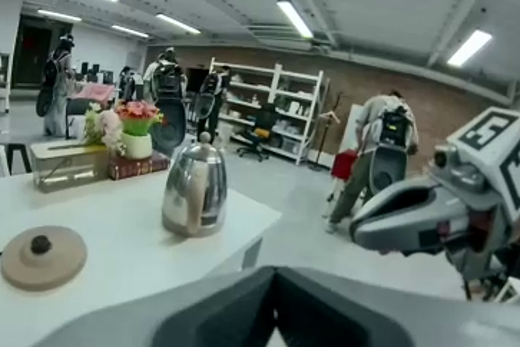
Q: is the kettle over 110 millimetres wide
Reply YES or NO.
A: YES.
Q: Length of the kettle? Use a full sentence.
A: Measured along its longest side, the kettle is about 206 millimetres.
